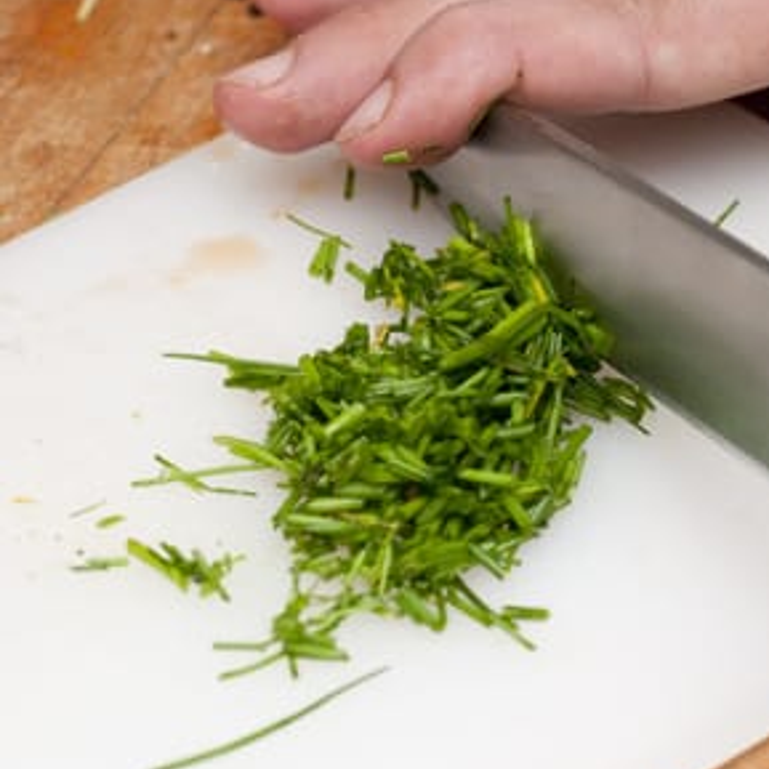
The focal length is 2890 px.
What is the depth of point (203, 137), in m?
0.77
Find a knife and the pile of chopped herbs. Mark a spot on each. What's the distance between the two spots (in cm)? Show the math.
Knife: pixel (685, 299), depth ≈ 65.5 cm
Pile of chopped herbs: pixel (427, 435), depth ≈ 65.5 cm
Difference across the image ≈ 6.6 cm
Depth difference = 65.5 - 65.5 = 0.0 cm
Distance = √(difference across the image² + depth difference²) = √(6.6² + 0.0²) = 6.6 cm
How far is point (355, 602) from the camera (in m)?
0.64
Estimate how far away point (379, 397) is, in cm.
66.5
